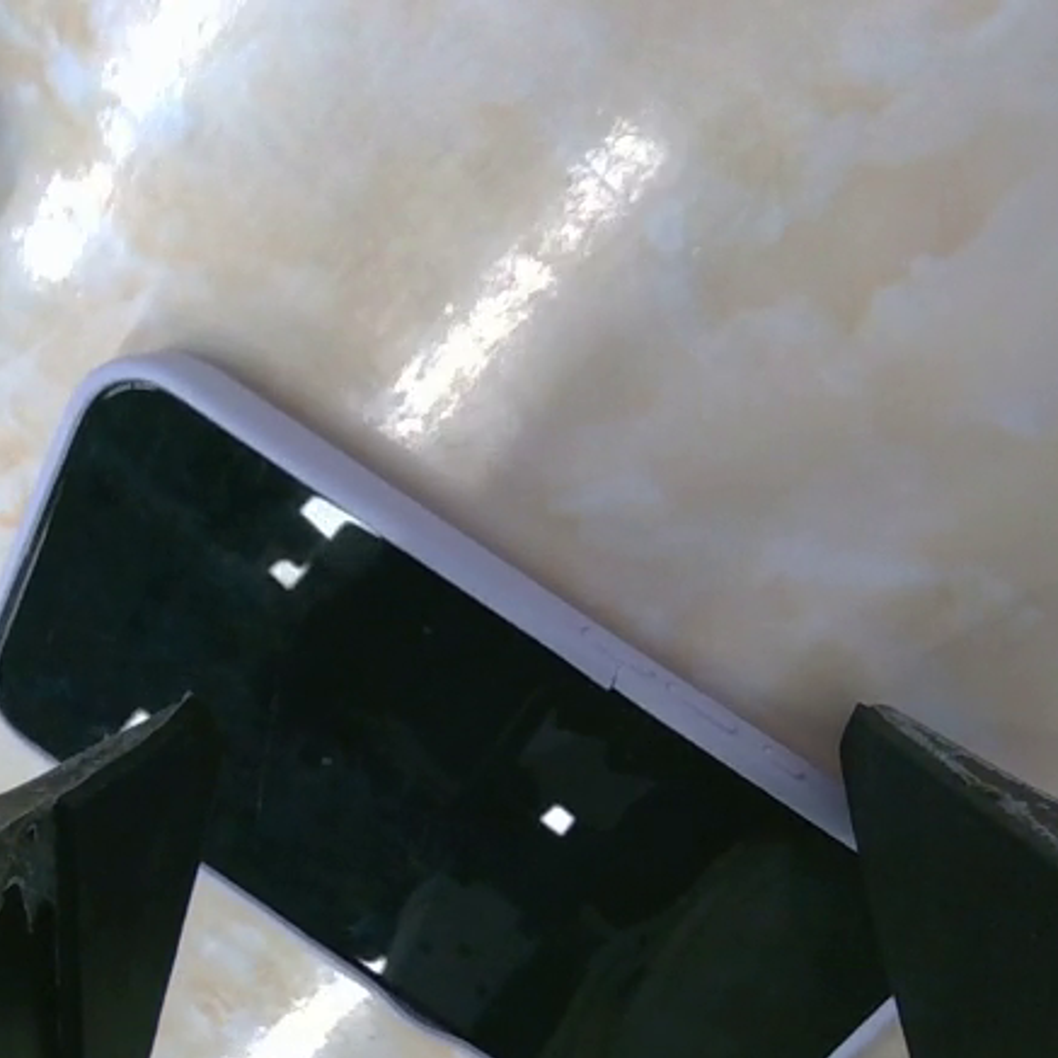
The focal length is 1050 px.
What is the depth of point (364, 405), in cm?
15.4
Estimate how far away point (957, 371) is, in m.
0.132
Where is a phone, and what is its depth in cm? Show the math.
Location: (553, 848)
Opposite edges: (32, 505), (853, 1055)
Size in the image = √((853 − 32)² + (1055 − 505)²) = 988 px
Real size ≈ 15.5 cm
Distance from the camera = focal length × real size ÷ size in the image = 1050 × 15.5 ÷ 988 = 16.5 cm
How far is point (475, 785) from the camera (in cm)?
16.3
